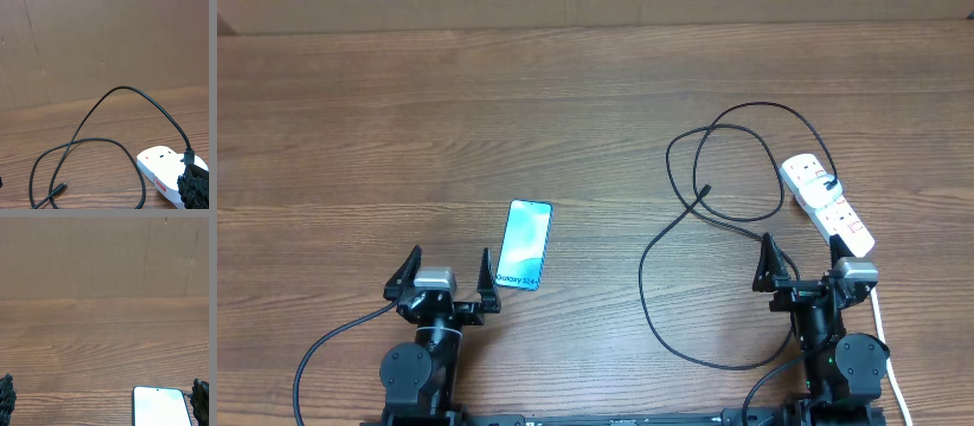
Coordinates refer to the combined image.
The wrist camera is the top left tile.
The separation between the fingertips and the socket located at column 163, row 168 measures nineteen centimetres.
